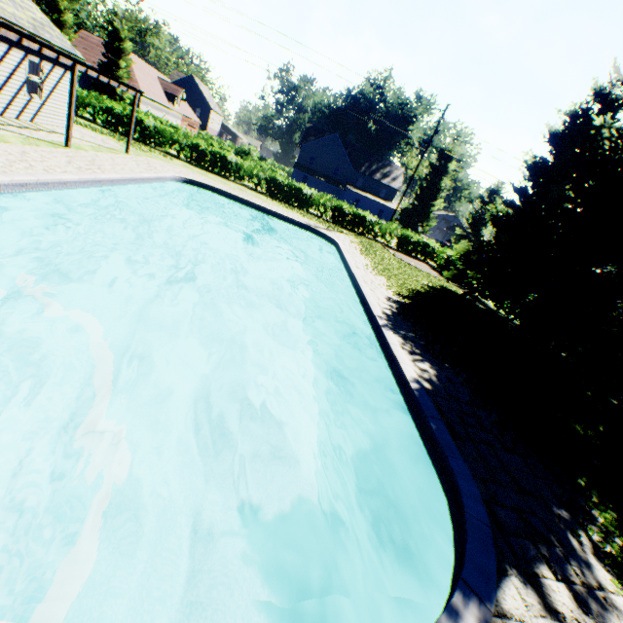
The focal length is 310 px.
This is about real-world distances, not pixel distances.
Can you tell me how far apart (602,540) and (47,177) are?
1376 centimetres

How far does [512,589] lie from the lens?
315 cm

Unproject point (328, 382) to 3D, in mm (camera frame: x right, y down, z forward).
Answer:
(515, 2135, 9422)

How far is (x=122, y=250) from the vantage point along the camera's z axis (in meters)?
12.4

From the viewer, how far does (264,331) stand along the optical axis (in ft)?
35.5

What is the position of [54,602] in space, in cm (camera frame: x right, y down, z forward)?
(-256, 289, 309)

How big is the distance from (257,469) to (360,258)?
1322 cm

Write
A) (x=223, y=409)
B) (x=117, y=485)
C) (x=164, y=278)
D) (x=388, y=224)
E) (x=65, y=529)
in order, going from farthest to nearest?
1. (x=388, y=224)
2. (x=164, y=278)
3. (x=223, y=409)
4. (x=117, y=485)
5. (x=65, y=529)

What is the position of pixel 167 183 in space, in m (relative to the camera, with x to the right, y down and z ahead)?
(-7.62, -6.79, 16.53)

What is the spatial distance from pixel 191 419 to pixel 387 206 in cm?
5773

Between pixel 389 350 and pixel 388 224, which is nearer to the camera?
pixel 389 350

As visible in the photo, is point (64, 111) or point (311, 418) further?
point (64, 111)

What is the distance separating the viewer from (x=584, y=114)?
1424cm

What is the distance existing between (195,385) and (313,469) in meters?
3.14

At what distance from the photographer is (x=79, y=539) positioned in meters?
3.58

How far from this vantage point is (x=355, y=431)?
25.4ft

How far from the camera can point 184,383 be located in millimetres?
6938

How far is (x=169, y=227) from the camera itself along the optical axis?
18.5 m

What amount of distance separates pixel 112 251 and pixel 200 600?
11860mm

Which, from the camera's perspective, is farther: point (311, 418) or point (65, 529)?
point (311, 418)

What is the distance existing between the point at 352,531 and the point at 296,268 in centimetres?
1732

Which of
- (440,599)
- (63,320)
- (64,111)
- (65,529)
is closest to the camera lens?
(440,599)

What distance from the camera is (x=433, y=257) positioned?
28844 millimetres
